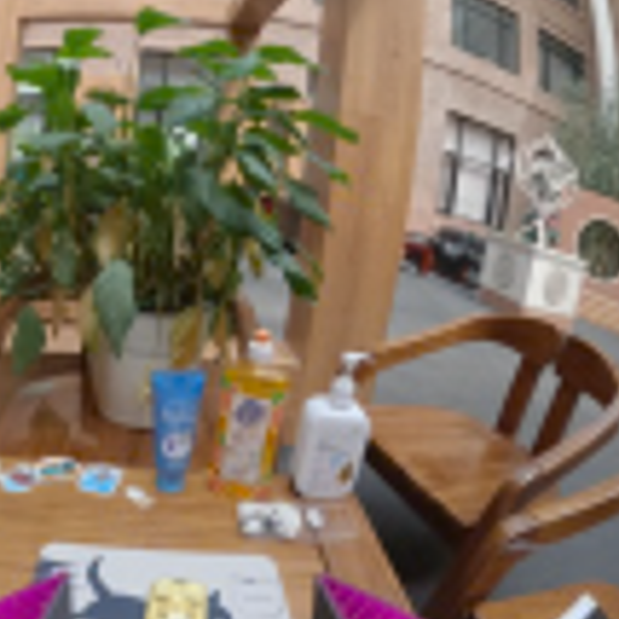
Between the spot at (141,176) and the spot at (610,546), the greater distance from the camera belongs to the spot at (610,546).
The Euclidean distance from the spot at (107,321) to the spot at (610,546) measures 199.1cm.
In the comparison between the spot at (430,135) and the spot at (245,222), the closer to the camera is the spot at (245,222).
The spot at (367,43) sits 155.1cm from the camera.
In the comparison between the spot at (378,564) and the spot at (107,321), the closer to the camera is the spot at (378,564).
